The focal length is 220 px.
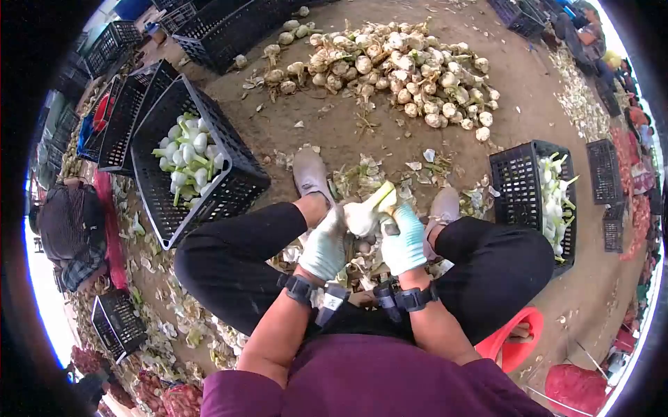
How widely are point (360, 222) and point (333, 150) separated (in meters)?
0.377

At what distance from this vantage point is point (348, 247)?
34.5 centimetres

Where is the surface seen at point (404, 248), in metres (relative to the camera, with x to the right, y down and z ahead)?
(0.070, 0.046, 0.287)

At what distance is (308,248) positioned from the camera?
30.9 centimetres

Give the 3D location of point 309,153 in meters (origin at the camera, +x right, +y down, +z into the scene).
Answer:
(-0.122, -0.168, 0.566)

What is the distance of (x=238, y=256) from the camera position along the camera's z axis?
33.3 cm

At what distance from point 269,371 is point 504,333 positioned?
64.0 centimetres

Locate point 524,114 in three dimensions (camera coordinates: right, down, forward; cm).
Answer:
(83.7, -49.5, 71.4)

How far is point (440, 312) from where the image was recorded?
284 millimetres

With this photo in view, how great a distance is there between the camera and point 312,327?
0.971 ft

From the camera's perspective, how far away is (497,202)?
66.2 centimetres

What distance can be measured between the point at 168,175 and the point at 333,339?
0.683 meters

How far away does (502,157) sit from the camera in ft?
1.962

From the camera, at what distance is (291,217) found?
0.460m

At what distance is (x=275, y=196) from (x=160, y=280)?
0.651 meters

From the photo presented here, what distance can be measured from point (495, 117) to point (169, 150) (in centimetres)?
124.9

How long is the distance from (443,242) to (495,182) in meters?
0.393

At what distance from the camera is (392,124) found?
0.636 m
